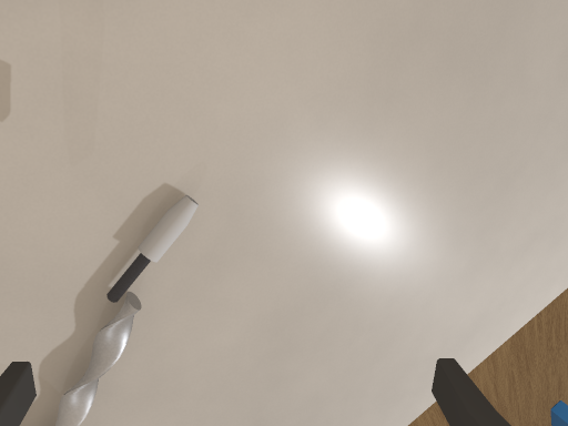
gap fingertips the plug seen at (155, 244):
5 centimeters.
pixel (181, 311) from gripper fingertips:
5 centimeters.
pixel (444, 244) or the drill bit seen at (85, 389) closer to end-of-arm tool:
The drill bit seen at (85, 389).
